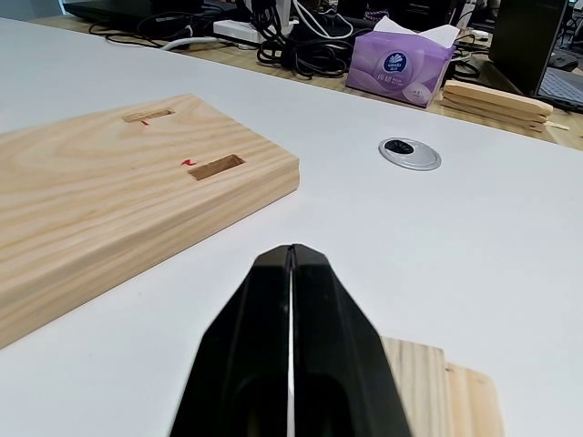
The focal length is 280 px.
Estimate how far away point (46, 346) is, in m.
0.112
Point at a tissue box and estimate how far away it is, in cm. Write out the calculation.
Position in the image: (402, 67)
Edges: (353, 52), (443, 76)
Size in pixels = sqrt((443 - 353)^2 + (76 - 52)^2) = 93 px
Real size: about 12.3 cm
Distance = focal length * real size / size in pixels = 280 * 12.3 / 93 = 37.0 cm
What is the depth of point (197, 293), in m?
0.137
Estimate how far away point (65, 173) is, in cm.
15.2
